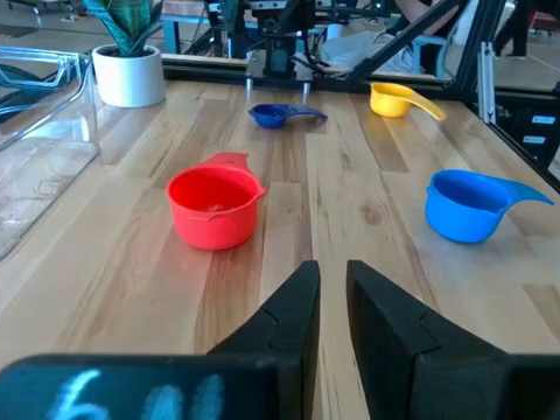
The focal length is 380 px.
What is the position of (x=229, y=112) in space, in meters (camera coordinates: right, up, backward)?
(-0.080, 0.155, -0.607)

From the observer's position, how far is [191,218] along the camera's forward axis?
1.005ft

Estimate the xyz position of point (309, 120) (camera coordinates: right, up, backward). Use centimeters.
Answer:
(4.8, 14.2, -60.0)

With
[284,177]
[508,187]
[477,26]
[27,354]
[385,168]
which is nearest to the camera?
[27,354]

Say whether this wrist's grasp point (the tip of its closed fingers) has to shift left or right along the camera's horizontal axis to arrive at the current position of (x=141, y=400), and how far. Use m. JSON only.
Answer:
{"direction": "left", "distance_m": 0.030}

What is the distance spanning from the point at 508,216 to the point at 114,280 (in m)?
0.398

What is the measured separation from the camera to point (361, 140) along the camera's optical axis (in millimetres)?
548

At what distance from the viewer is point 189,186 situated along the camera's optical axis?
35.3cm

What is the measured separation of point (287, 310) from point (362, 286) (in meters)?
0.022

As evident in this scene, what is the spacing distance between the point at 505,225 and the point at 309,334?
39.9cm

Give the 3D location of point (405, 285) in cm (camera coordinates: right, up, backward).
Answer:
(10.6, -6.3, -31.1)

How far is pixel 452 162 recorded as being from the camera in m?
0.506

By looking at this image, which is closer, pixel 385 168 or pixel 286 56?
pixel 385 168

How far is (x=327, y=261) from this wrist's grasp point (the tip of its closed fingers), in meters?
0.227

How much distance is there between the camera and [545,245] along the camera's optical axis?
36.2cm

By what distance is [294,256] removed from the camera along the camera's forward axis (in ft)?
1.104

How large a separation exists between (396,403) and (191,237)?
0.274m

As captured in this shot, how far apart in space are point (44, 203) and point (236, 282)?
22.0 centimetres

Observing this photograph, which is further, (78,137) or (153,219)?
(78,137)

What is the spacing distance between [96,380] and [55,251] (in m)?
0.339

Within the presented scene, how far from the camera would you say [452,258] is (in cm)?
34.2

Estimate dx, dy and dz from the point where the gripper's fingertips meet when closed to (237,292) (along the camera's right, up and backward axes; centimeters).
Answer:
(-5.0, -4.5, -19.0)

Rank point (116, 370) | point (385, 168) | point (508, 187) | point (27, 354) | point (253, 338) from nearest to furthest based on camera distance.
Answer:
point (116, 370), point (253, 338), point (27, 354), point (508, 187), point (385, 168)

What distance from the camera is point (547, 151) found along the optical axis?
2.524ft

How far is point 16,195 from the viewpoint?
39.2 cm

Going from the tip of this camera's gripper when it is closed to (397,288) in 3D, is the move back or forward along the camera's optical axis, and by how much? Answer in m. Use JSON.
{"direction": "back", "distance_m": 0.024}

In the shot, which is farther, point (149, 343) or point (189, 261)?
point (189, 261)
